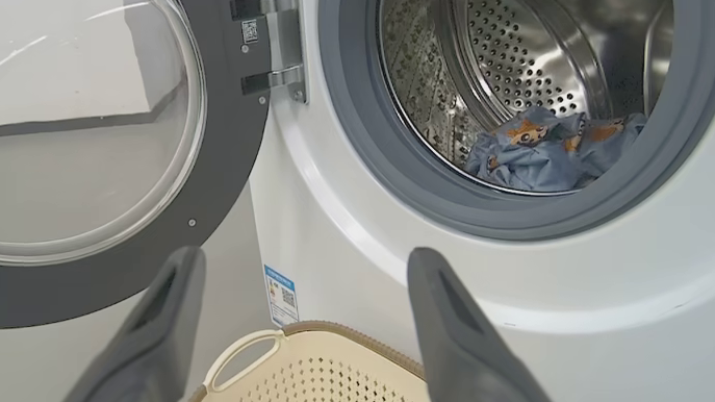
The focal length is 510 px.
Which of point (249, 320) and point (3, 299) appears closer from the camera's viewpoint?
point (3, 299)

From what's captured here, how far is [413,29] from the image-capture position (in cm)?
64.5

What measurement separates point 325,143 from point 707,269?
1.069ft

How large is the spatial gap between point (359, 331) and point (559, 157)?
28.1 centimetres

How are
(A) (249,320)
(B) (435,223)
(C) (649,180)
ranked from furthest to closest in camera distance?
(A) (249,320)
(B) (435,223)
(C) (649,180)

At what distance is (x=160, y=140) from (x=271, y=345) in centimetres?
27.0

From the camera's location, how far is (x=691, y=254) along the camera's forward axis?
0.356 meters

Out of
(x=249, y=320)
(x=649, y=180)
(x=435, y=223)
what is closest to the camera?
(x=649, y=180)

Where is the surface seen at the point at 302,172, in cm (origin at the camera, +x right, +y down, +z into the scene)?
(-5.8, -3.1, 55.2)

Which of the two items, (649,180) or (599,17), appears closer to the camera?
(649,180)

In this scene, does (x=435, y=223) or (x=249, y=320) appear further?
(x=249, y=320)

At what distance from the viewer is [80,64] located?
1.205 ft

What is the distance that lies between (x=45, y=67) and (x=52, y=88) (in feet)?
0.054

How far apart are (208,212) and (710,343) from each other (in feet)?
1.335

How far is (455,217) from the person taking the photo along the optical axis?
0.471 metres

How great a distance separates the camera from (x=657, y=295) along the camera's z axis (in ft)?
1.249

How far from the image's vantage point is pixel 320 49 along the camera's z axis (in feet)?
1.563

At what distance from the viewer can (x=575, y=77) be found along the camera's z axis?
64.5 cm

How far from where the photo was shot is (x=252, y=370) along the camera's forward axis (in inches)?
21.73

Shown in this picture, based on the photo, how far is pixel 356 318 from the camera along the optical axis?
1.967ft

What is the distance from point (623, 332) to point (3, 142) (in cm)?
47.4

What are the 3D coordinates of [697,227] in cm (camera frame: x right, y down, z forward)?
(21.1, 1.6, 34.7)

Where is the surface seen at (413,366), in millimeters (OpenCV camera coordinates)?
(54, 159, 515)
